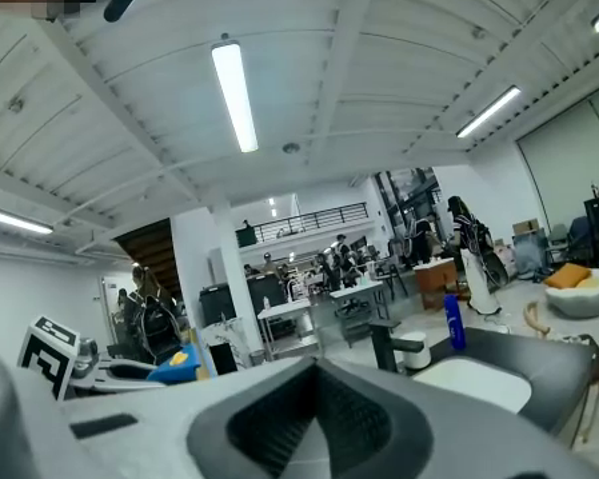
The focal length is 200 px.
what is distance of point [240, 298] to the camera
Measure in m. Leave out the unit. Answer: 2.799
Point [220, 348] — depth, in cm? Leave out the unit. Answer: 223.5
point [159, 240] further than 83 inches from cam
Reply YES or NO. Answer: YES
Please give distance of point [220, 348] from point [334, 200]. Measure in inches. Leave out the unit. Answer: 206.1
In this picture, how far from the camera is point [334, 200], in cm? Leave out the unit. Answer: 628.6
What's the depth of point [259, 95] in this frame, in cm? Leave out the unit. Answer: 180.8
